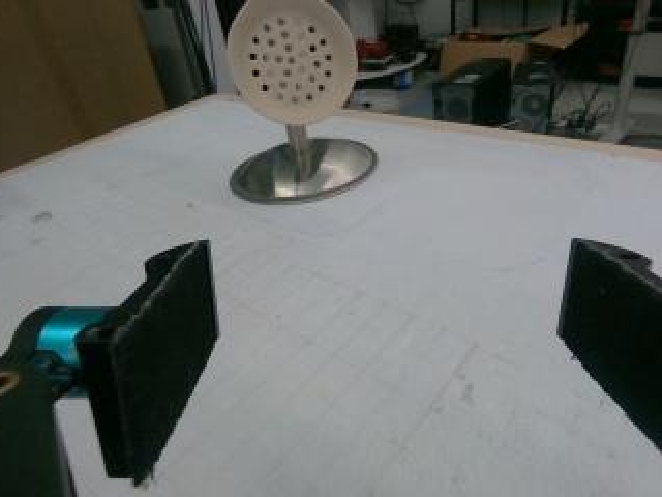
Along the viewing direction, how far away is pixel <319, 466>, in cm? 18.9 cm
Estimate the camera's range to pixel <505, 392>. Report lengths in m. 0.204 m
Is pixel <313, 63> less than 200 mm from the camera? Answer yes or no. no
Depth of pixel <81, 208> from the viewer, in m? 0.450 m
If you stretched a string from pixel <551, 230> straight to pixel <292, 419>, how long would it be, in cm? 21.2 cm
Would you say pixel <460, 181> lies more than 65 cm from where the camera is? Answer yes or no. no
